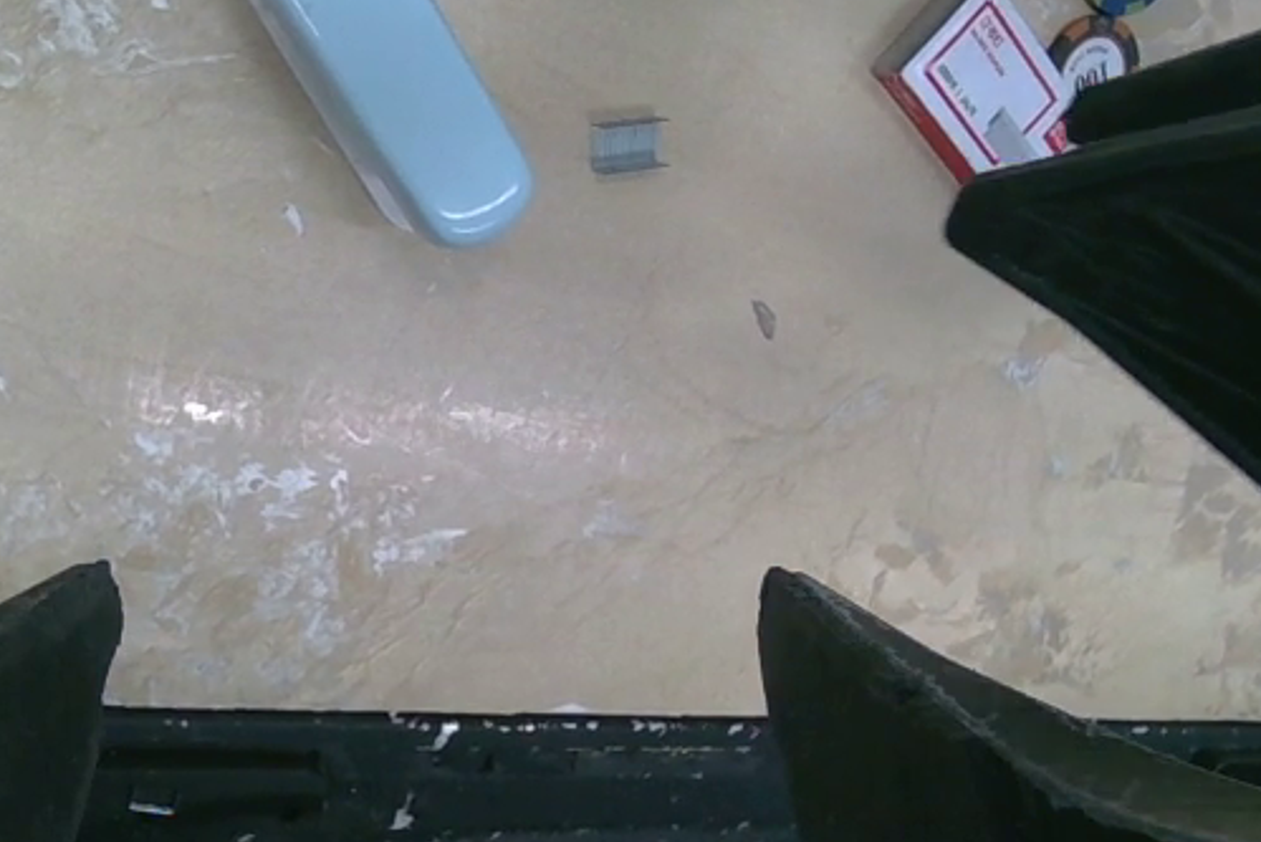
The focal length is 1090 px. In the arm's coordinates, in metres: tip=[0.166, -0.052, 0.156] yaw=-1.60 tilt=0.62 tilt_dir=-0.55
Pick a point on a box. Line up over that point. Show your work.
Box: pixel (966, 72)
Spot straight below the gripper: (266, 332)
Gap right in the picture ~ 0.200 m
Gap up in the picture ~ 0.067 m
Picture right, in the arm's axes = (cos(yaw), sin(yaw)) = (cos(-1.60), sin(-1.60)) = (-0.029, -1.000)
Picture up, in the arm's axes = (-sin(yaw), cos(yaw)) = (1.000, -0.029)
Move = gap right * picture right + gap up * picture up = 0.200 * (-0.029, -1.000) + 0.067 * (1.000, -0.029) = (0.061, -0.202) m
New position = tip + move = (0.166, -0.052) + (0.061, -0.202) = (0.227, -0.254) m
Length of the move = sqrt(0.061**2 + (-0.202)**2) = 0.211 m
Lined up already (within 0.02 m)? 0.211 >= 0.02, so no
